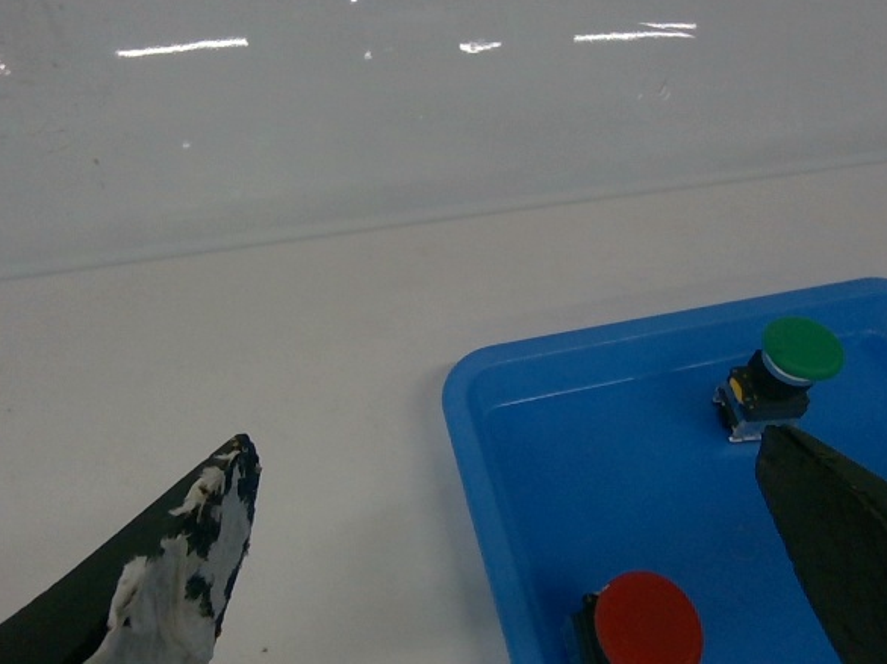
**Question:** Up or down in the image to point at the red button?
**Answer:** down

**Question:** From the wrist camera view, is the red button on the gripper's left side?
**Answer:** no

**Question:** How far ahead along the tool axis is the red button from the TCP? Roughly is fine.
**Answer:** approx. 6 centimetres

